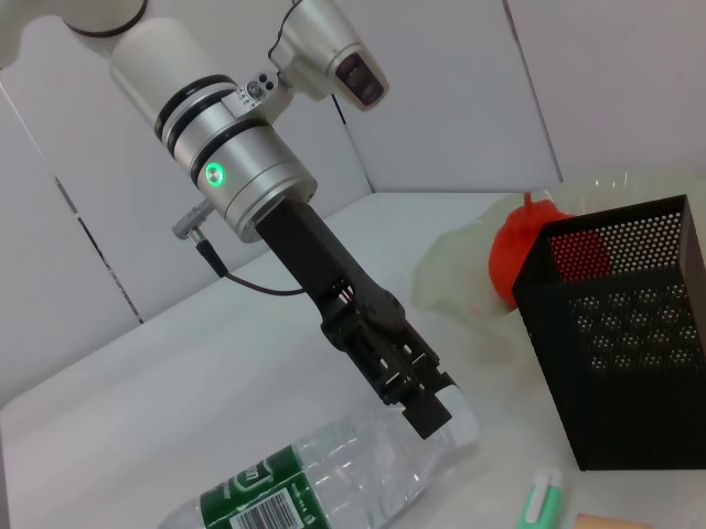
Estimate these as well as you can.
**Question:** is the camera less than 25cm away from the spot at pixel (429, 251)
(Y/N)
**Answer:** N.

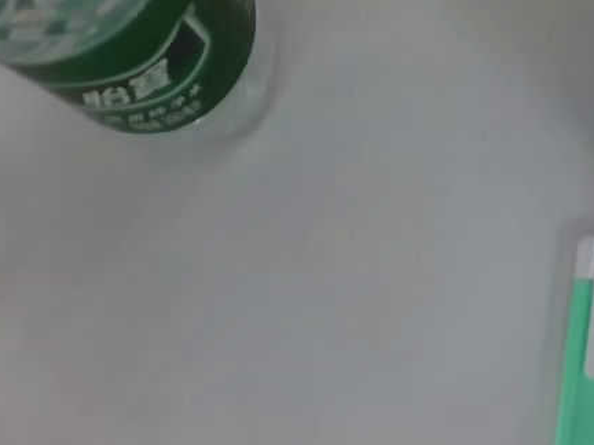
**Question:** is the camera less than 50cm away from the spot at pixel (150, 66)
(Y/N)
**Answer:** Y.

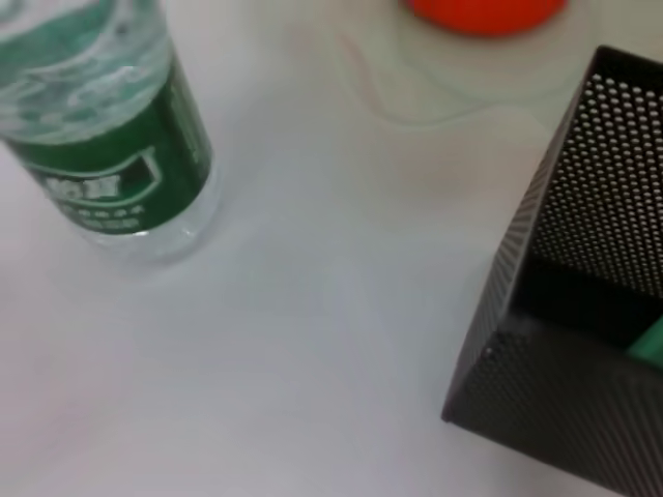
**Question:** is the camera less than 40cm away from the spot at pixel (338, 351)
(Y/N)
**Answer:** Y.

